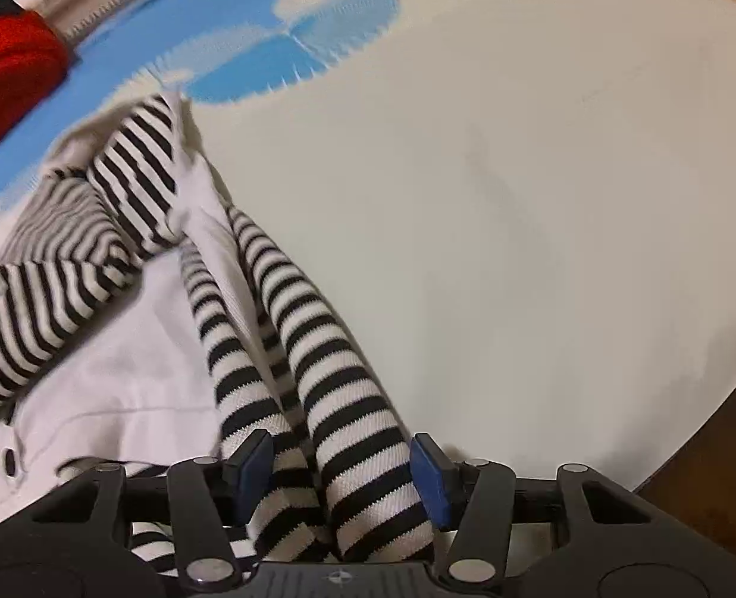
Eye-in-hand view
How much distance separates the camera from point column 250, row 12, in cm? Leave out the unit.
49.6
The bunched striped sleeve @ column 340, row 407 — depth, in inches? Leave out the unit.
6.4
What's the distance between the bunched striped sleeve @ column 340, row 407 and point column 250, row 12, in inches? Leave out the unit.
22.1
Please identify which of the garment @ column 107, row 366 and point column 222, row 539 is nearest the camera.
point column 222, row 539
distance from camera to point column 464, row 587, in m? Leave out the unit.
0.052
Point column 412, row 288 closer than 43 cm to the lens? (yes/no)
Yes.
